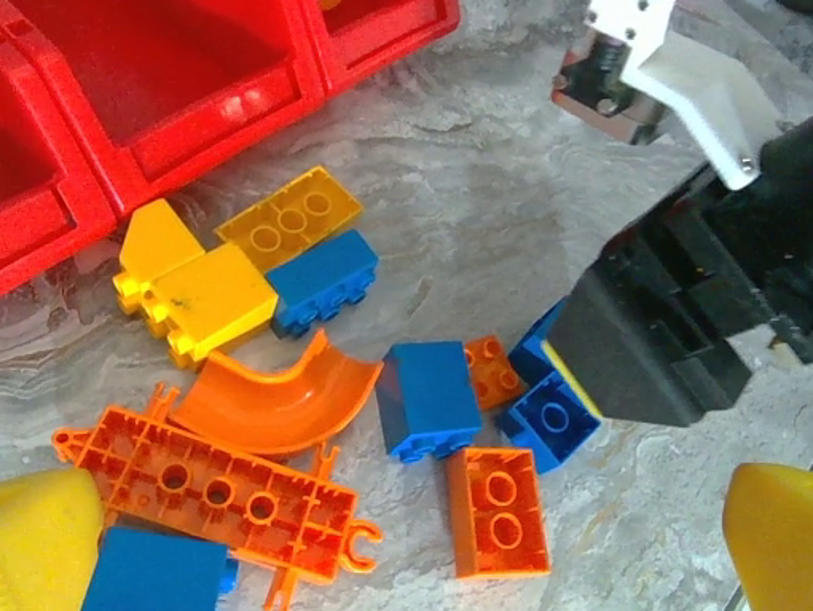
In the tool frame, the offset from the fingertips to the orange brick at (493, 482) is 4cm right, 12cm down and 13cm forward.
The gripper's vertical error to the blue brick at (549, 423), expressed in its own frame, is 11cm down.
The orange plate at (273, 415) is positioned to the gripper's left.
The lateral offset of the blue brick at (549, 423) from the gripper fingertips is 6cm right.
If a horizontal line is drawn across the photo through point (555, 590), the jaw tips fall above it.
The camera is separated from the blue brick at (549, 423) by 28cm.
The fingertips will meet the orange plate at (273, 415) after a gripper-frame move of 5cm left, 9cm down and 13cm forward.
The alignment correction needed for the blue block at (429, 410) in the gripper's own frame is 1cm right and 9cm down.
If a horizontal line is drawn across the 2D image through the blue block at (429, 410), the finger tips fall below it.
